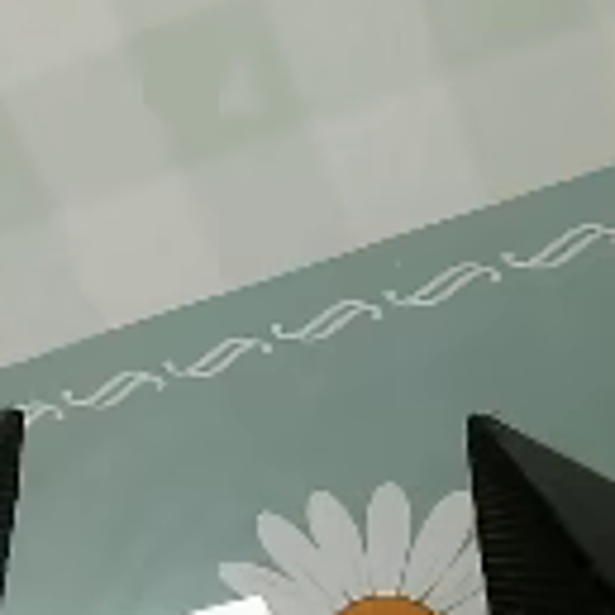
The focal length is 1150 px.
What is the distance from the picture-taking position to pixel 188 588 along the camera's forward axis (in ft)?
1.242

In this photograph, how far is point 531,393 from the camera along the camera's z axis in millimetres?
344

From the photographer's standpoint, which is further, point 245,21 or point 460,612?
point 460,612

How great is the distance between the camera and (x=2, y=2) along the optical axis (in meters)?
0.310

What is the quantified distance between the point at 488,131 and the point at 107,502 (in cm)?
16.9

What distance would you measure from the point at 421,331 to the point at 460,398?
2.5cm

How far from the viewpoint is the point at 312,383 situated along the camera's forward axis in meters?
0.348

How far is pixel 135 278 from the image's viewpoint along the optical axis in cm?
33.9

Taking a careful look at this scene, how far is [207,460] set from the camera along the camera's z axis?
360mm

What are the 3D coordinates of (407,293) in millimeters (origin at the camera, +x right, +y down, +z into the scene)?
(29, -4, 335)

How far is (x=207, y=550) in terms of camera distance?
37.3cm

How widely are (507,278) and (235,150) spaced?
86 mm

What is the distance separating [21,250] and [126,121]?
0.052 meters

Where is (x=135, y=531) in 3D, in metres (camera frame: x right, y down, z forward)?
(-0.056, 0.073, 0.372)

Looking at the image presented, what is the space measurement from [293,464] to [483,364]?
67 mm

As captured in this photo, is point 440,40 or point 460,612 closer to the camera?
point 440,40

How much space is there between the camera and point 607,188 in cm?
31.9

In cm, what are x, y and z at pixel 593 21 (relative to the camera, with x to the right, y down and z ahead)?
(7.5, -7.5, 30.2)

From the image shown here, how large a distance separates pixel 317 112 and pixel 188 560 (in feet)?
0.506

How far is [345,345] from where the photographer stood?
0.343 metres
